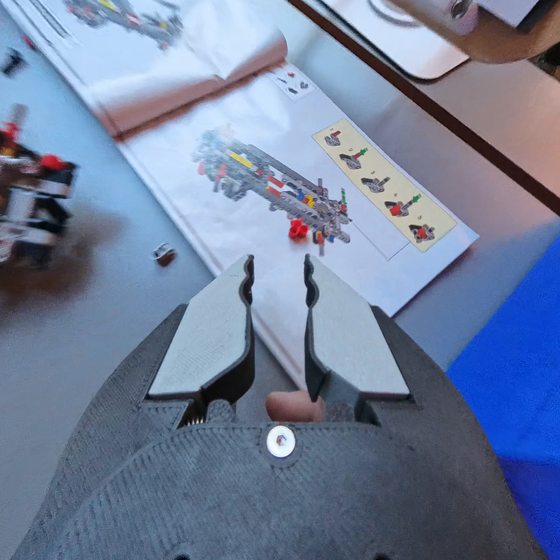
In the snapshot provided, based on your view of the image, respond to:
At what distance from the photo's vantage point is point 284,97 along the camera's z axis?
22.9cm

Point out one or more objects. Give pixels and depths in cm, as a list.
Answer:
- small red connector (298,230): 18.5 cm
- small grey connector (163,253): 17.6 cm
- booklet (272,121): 22.0 cm
- blurred chassis (30,197): 14.6 cm
- blue bin (515,394): 11.1 cm

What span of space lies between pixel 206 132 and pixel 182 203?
7.4cm

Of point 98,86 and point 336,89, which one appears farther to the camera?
point 336,89

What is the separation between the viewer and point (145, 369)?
0.069 meters

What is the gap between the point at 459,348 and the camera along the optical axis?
0.181 meters

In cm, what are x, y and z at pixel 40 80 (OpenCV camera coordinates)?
(-22.0, -18.3, 21.5)

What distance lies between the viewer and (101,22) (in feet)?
0.734

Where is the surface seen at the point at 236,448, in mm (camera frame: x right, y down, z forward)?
(-9, 35, 49)

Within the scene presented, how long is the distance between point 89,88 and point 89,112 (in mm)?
31

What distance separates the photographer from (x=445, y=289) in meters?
0.194

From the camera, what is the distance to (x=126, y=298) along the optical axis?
16.9 cm

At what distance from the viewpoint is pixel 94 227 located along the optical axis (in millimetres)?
182

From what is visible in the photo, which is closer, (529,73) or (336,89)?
(336,89)

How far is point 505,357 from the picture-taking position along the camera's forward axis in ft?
0.453

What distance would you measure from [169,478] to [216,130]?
243 mm

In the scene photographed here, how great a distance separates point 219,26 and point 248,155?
0.145 meters

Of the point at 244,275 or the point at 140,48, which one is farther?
the point at 140,48
